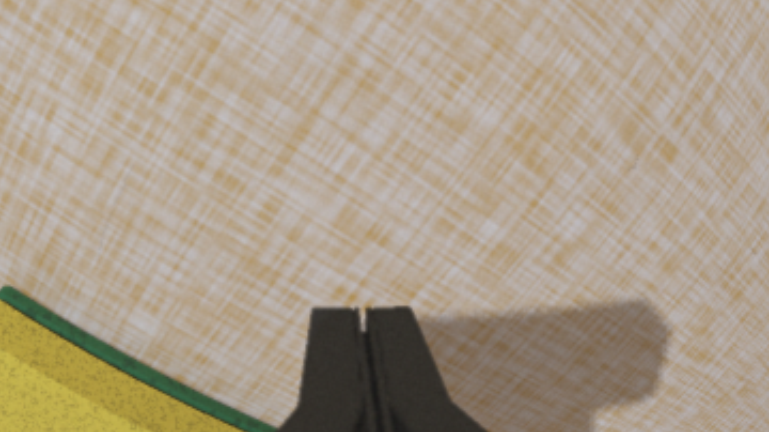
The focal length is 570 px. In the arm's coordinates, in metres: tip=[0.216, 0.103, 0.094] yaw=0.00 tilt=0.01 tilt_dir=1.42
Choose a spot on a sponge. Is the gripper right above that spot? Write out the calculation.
Sponge: pixel (88, 428)
Where the gripper would land: (345, 243)
Error right in the picture ≈ -0.060 m
Error up in the picture ≈ -0.041 m
Picture right, in the arm's axes = (cos(yaw), sin(yaw)) = (cos(0.00), sin(0.00)) = (1.000, 0.000)
Picture up, in the arm's axes = (-sin(yaw), cos(yaw)) = (0.000, 1.000)
Move = error right × picture right + error up × picture up = -0.060 × (1.000, 0.000) + (-0.041) × (0.000, 1.000) = (-0.060, -0.041) m
Goal = tip + move = (0.216, 0.103) + (-0.060, -0.041) = (0.156, 0.062) m
Distance to move = √((-0.060)² + (-0.041)²) = 0.073 m
Lined up (within 0.02 m)? 0.073 ≥ 0.02, so no
